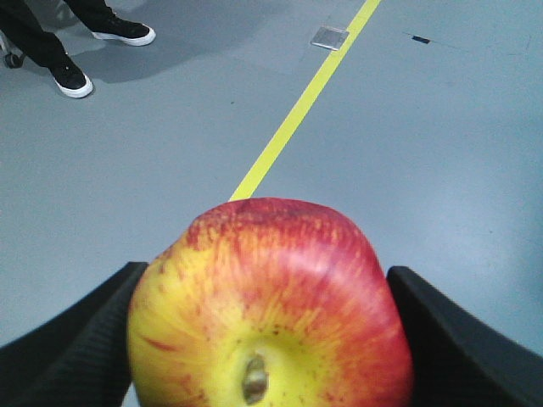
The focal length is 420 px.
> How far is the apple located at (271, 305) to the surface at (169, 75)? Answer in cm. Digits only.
168.8
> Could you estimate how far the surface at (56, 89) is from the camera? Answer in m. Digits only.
1.675
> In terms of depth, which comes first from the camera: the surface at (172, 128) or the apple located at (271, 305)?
apple located at (271, 305)
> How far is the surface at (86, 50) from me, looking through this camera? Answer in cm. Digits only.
178.9
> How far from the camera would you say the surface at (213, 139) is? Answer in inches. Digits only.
57.8
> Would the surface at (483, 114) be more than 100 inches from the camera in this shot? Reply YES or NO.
NO
